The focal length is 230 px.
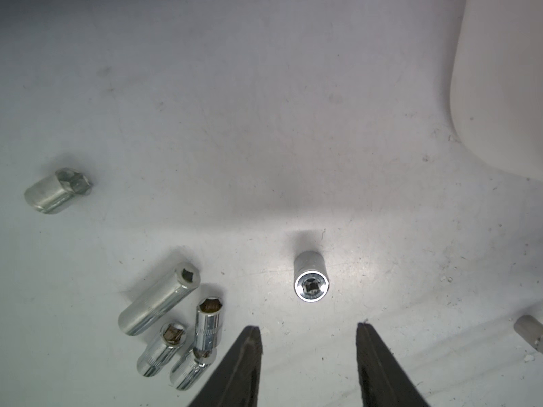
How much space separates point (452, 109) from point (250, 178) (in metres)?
0.107

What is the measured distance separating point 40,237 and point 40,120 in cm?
6.0

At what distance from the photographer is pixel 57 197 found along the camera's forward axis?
12.3cm

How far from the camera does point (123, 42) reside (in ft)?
0.371

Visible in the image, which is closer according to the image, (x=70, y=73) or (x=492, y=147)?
(x=492, y=147)

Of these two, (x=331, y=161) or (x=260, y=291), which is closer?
(x=331, y=161)

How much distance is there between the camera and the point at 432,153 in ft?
0.377

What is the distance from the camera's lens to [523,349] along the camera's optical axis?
0.489ft

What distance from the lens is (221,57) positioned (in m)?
0.111

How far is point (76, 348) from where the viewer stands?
0.165 metres

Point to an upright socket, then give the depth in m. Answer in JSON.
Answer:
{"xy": [310, 282], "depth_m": 0.124}

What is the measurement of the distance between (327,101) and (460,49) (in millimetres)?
66

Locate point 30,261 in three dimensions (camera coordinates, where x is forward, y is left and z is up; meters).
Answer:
(0.148, 0.135, -0.031)

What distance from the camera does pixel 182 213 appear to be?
5.29 inches

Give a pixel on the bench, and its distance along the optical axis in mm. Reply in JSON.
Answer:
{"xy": [283, 141], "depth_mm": 120}

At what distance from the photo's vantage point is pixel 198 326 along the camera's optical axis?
0.142 meters

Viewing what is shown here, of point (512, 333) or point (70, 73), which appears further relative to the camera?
point (512, 333)

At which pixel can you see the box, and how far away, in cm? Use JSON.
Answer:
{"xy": [516, 105], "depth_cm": 6.6}

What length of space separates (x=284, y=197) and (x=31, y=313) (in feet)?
0.555

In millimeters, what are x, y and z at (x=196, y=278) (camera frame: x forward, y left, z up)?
(139, 42, -41)
